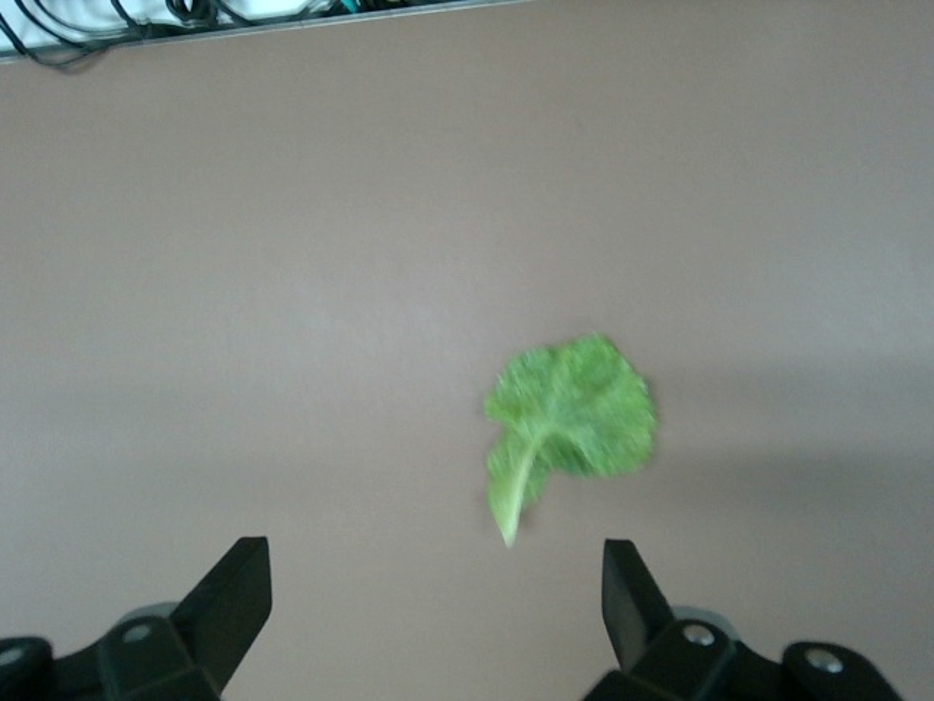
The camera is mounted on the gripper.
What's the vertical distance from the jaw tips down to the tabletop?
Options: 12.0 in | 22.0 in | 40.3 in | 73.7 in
12.0 in
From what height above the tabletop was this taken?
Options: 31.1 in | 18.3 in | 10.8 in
18.3 in
